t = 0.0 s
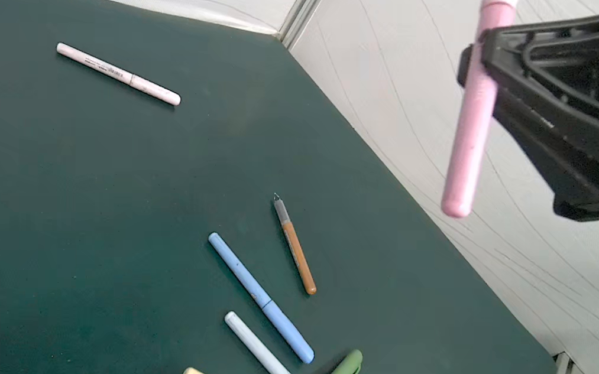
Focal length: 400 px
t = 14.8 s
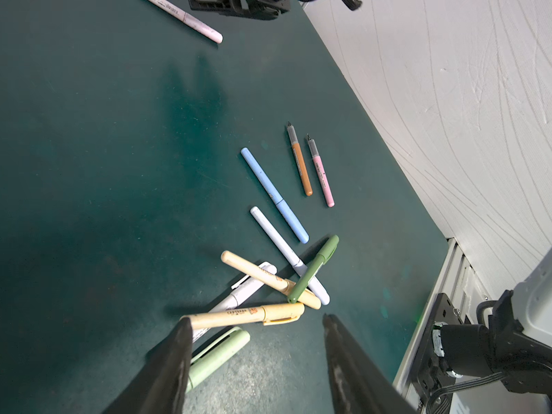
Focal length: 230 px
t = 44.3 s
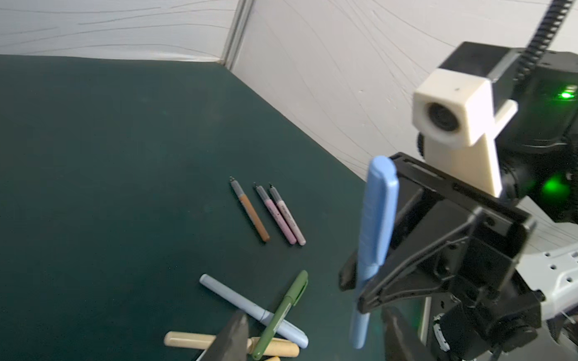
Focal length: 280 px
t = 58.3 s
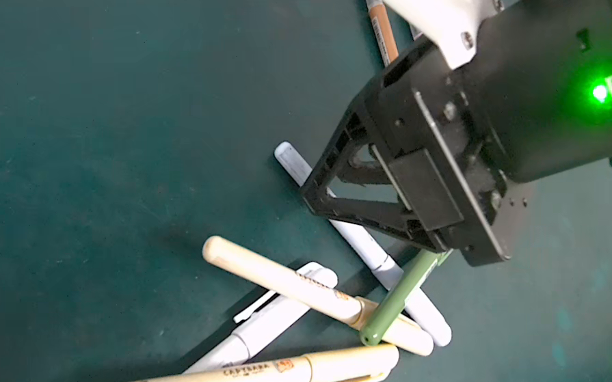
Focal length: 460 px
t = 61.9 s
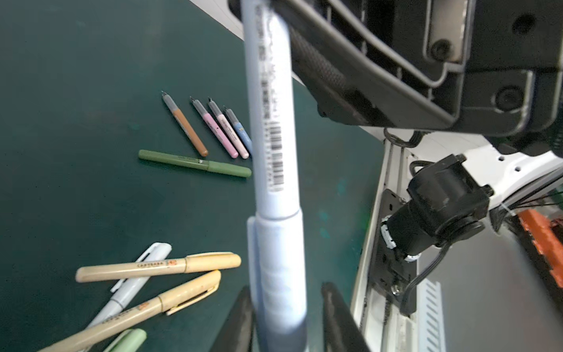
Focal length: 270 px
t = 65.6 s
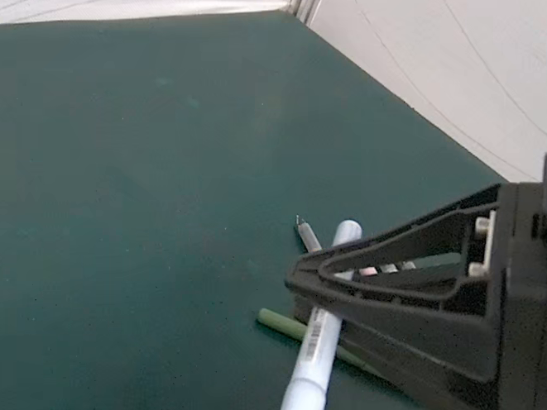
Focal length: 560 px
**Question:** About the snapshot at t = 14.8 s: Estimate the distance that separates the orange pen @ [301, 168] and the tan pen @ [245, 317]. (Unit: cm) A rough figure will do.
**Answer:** 22 cm

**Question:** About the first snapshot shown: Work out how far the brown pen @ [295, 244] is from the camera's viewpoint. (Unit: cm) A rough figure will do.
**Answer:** 43 cm

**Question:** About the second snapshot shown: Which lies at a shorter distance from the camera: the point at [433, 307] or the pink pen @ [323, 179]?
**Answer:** the pink pen @ [323, 179]

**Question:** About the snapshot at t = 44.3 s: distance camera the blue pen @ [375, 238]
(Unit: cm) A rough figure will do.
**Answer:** 14 cm

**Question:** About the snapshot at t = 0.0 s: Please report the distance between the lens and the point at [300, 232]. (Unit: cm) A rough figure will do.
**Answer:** 46 cm

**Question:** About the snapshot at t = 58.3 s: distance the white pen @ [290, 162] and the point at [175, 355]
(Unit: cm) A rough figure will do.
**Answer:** 10 cm

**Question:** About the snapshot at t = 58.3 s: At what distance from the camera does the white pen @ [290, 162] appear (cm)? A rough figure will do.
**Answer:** 24 cm

